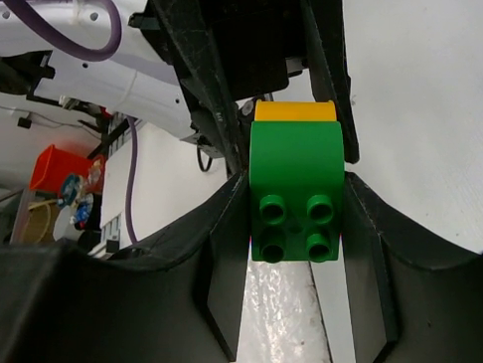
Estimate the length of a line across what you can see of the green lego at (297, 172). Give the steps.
Real size ≈ 5.0 cm
Edge pixels: (297, 121), (297, 260)
Apparent size = 260 − 121 = 139 px
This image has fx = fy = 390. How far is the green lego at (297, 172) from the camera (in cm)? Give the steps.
Depth = focal length × real size / apparent size = 390 × 5.0 / 139 = 14.0 cm
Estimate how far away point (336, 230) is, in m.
0.14
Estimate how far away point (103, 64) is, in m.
0.48
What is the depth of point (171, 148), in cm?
87.0
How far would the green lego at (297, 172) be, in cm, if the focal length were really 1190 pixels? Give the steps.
Depth = focal length × real size / apparent size = 1190 × 5.0 / 139 = 42.8 cm
